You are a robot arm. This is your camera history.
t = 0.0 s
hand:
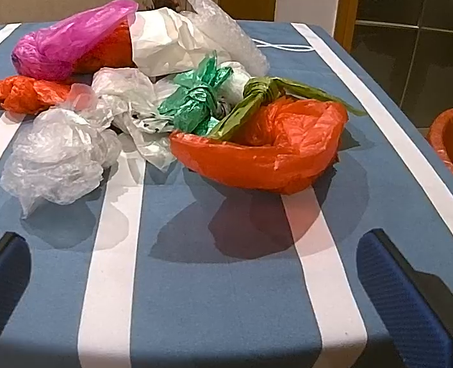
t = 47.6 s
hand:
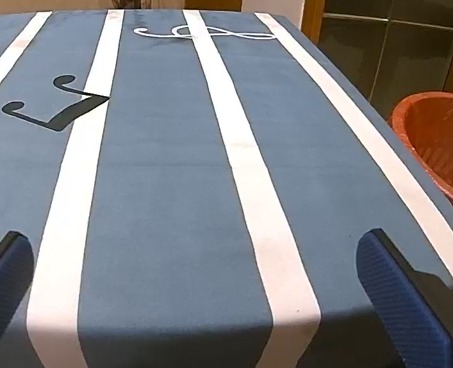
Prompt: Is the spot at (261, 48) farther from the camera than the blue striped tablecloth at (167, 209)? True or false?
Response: true

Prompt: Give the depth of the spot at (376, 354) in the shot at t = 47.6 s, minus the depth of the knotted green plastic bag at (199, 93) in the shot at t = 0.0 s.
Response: -6.2 centimetres

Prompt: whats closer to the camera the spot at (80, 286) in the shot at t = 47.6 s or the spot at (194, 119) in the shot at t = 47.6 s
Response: the spot at (80, 286) in the shot at t = 47.6 s

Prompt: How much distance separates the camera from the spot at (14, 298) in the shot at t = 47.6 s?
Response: 9.6 centimetres

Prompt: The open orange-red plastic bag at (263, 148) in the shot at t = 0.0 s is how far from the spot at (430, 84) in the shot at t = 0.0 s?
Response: 169.2 centimetres

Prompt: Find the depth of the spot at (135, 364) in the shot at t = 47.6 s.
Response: 20.7 centimetres

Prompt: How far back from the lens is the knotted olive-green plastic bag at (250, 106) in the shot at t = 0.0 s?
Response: 29.4 centimetres

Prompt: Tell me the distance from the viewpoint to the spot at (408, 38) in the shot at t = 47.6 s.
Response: 151.9 centimetres

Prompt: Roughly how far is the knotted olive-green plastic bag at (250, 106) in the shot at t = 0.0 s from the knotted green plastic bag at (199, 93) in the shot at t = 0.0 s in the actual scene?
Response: 5.3 centimetres

